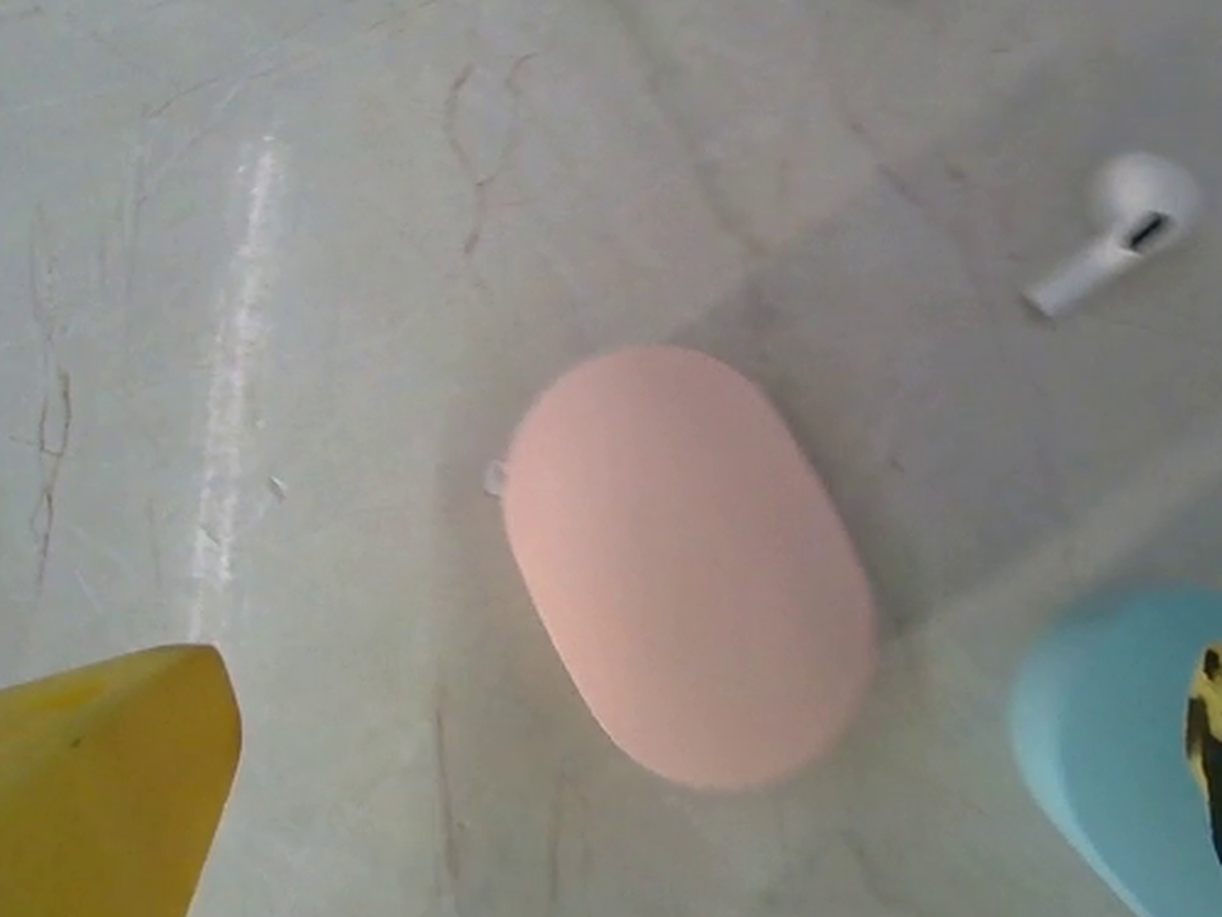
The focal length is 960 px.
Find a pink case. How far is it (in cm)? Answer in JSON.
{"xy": [690, 566], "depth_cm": 14.8}
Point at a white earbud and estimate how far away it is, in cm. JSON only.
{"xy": [1118, 223], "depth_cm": 15.1}
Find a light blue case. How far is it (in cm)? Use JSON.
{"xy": [1113, 725], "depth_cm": 12.1}
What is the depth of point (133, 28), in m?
0.16
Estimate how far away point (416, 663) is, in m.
0.14
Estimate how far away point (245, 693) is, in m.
0.14
